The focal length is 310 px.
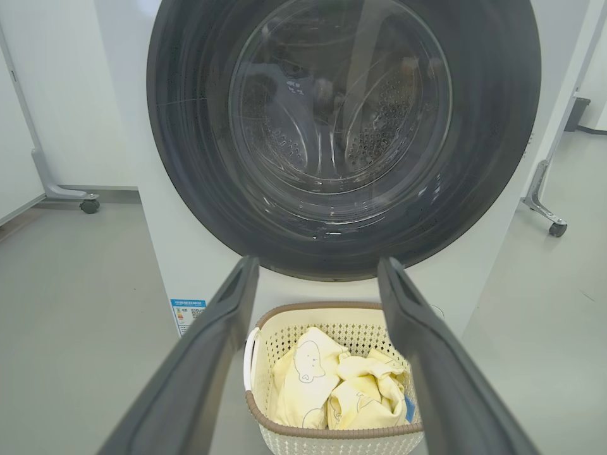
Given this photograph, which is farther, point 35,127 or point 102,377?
point 35,127

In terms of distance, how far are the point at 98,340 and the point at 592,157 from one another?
284.0 cm

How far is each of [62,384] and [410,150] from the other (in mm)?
733

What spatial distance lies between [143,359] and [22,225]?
2.775 feet

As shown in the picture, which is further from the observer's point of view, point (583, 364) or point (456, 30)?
point (583, 364)

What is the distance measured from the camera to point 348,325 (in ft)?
1.919

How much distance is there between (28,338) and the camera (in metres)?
0.667

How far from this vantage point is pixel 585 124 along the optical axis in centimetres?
288.6

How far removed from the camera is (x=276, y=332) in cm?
56.1

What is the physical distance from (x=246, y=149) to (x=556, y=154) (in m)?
2.425

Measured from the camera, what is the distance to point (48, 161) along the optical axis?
43.69 inches

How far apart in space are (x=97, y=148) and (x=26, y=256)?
0.405 metres

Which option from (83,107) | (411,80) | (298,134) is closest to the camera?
(411,80)

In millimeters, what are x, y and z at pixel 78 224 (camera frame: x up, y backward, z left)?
(12, -1090, 774)

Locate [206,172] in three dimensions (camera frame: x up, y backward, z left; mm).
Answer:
(75, -428, 132)

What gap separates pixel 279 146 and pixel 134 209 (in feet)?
3.037

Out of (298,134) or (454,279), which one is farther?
(454,279)

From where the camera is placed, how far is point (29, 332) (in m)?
0.682

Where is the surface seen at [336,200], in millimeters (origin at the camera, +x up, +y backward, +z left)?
(44, -500, -53)

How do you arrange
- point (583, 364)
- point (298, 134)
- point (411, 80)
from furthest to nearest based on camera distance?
point (583, 364)
point (298, 134)
point (411, 80)

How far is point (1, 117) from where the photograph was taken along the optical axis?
93.1 cm

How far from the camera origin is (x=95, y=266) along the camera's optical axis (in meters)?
0.881

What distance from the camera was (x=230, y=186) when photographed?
1.459ft
